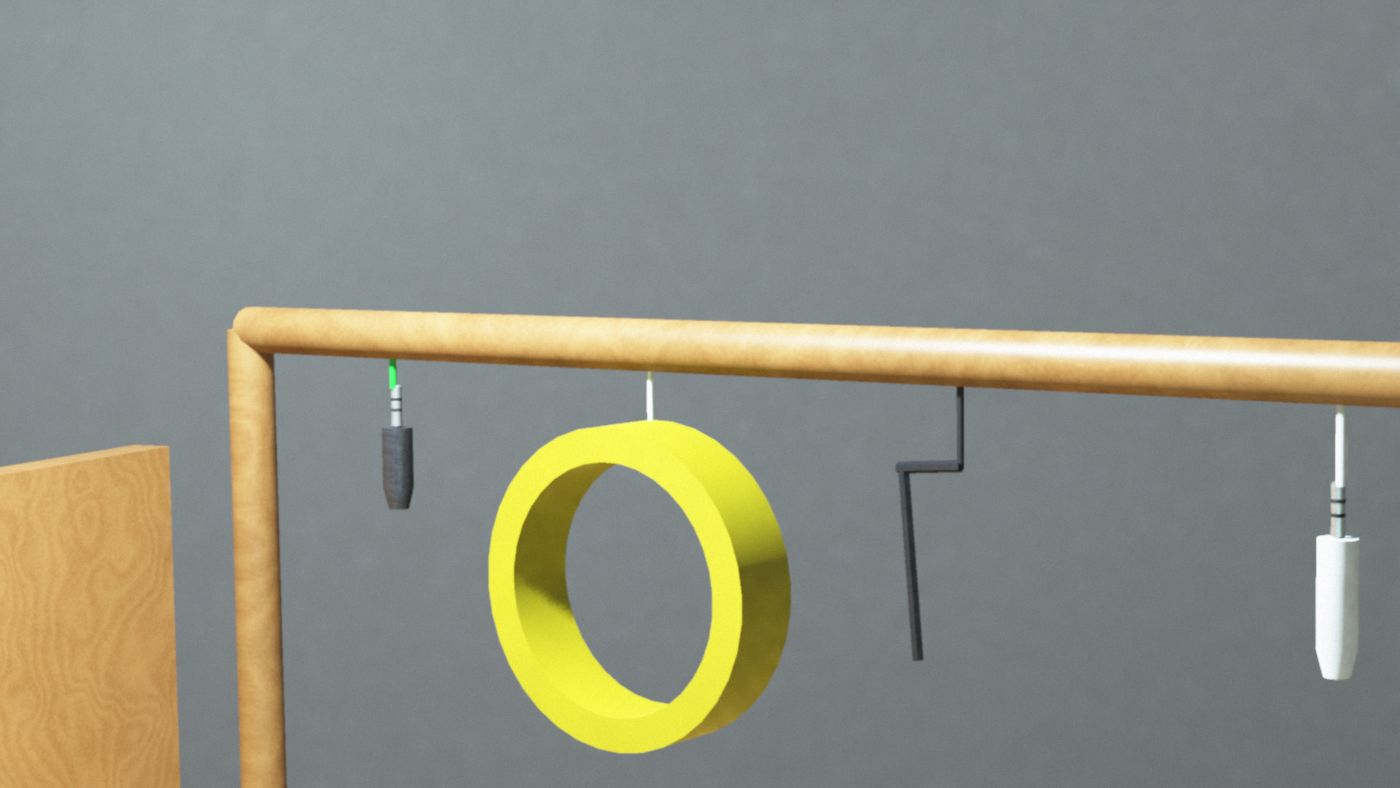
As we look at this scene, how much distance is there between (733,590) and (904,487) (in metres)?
0.057

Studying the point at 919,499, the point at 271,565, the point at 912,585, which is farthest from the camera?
the point at 919,499

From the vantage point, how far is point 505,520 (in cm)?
74.2

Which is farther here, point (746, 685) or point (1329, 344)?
point (746, 685)

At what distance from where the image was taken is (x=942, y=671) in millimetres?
3865

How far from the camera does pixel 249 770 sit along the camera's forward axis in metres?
0.852

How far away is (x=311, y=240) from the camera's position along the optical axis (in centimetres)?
365.4

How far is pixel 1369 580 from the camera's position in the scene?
3967mm

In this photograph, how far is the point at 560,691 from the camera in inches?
28.88

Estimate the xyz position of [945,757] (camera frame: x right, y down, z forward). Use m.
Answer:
(0.389, 0.576, 3.878)

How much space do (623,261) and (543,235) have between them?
0.128 m

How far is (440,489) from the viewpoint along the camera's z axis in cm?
371.6

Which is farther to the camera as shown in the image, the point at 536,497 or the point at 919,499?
the point at 919,499

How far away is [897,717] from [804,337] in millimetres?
3226

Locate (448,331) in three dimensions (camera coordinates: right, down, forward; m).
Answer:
(-0.080, -0.020, 0.775)

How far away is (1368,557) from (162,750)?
3102 millimetres

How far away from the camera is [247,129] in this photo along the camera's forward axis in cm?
362.6

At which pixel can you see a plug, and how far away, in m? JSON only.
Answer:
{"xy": [1337, 594], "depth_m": 0.597}
